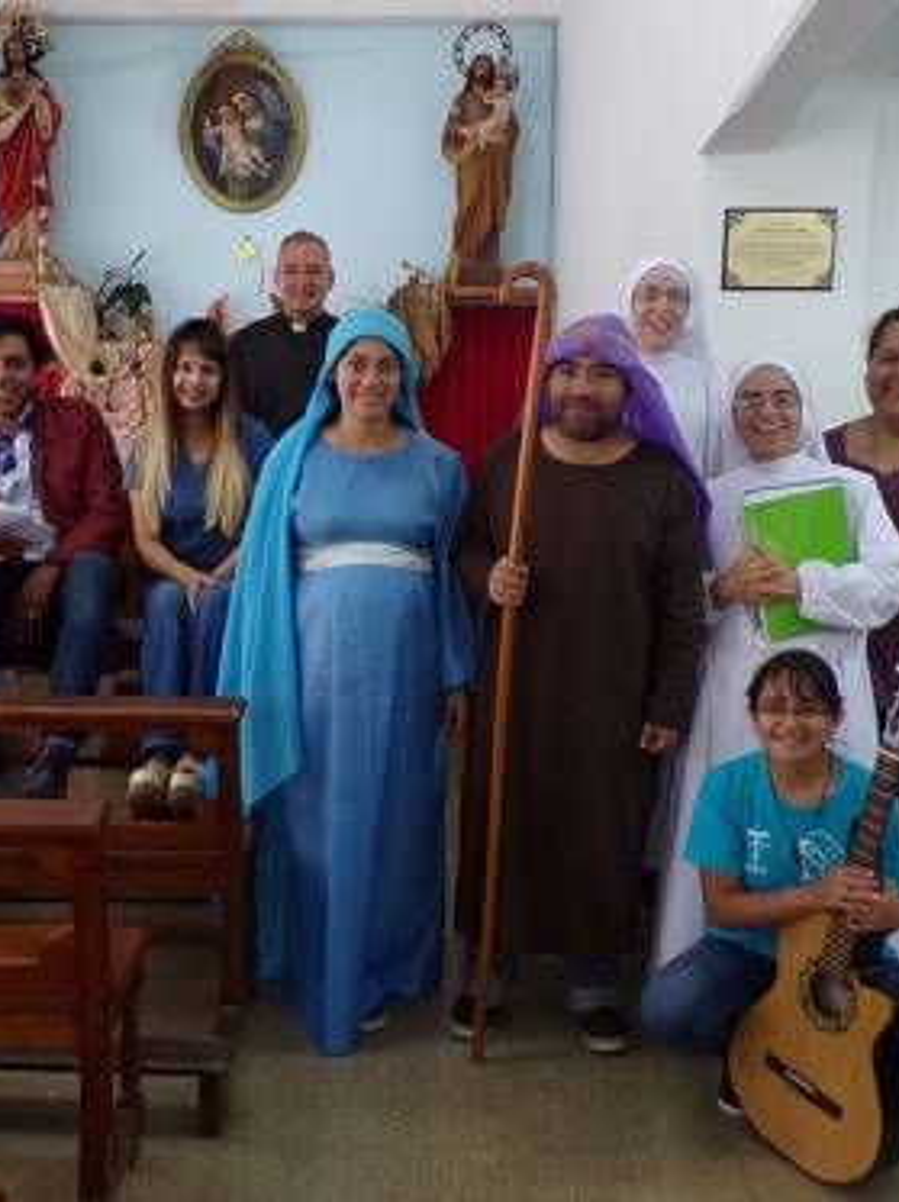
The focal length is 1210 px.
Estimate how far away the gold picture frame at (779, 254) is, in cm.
317.8
